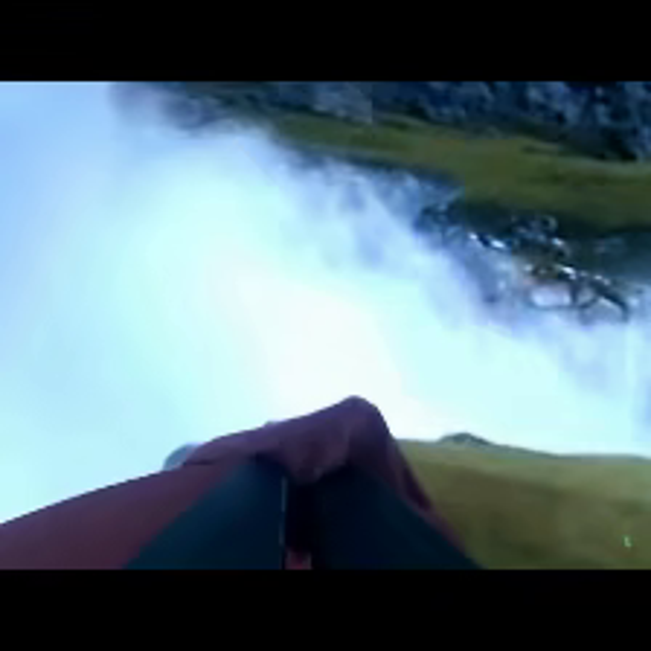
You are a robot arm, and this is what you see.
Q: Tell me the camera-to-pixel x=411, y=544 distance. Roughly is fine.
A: 4 inches.
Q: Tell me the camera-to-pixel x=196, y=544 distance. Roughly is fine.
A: 4 inches.
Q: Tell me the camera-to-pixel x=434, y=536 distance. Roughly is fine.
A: 4 inches.
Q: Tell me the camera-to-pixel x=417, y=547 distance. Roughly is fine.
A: 4 inches.
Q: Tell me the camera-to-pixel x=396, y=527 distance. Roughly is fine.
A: 4 inches.
